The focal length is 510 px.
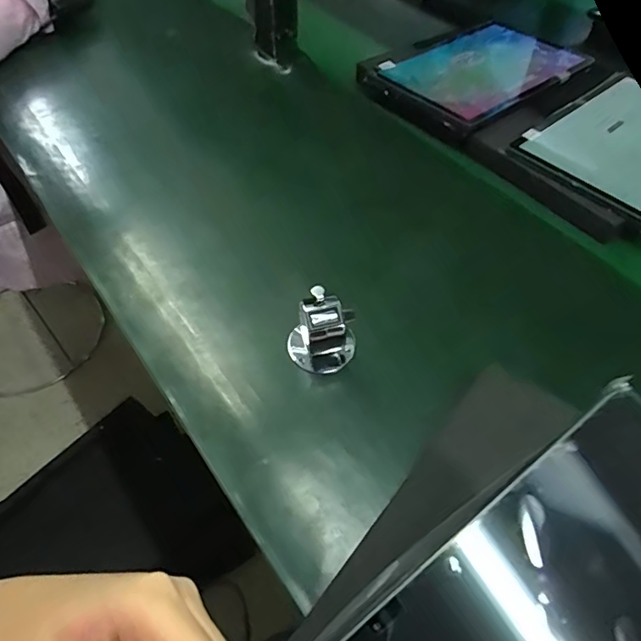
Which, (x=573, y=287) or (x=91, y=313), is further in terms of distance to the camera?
(x=91, y=313)

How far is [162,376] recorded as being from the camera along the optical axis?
40.4 centimetres

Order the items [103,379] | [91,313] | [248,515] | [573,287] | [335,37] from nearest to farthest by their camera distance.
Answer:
[248,515], [573,287], [335,37], [103,379], [91,313]

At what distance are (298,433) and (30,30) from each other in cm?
73.6

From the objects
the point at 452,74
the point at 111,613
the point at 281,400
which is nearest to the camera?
the point at 111,613

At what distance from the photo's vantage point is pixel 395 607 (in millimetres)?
160

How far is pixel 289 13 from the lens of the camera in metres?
0.68

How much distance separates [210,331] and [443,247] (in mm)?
227

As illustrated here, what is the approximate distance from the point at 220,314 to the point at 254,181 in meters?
0.19

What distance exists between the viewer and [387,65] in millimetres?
657

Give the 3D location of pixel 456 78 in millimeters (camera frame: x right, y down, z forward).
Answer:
(171, -304, 637)

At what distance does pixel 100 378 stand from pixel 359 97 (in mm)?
928

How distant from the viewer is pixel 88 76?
2.306 ft

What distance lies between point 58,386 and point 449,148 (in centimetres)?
109.5

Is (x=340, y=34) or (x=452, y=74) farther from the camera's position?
(x=340, y=34)

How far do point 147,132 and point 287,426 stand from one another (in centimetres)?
42.5

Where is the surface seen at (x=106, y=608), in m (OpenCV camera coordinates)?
(-0.074, 0.100, 0.176)

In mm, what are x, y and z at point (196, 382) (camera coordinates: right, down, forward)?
(-99, 49, 403)

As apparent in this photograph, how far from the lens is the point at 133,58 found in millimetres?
737

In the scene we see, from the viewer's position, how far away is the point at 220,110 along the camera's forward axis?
63.7 centimetres

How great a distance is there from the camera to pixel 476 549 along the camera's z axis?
0.555ft

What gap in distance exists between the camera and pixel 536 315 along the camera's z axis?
46.3 cm

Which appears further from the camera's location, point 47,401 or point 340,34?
point 47,401
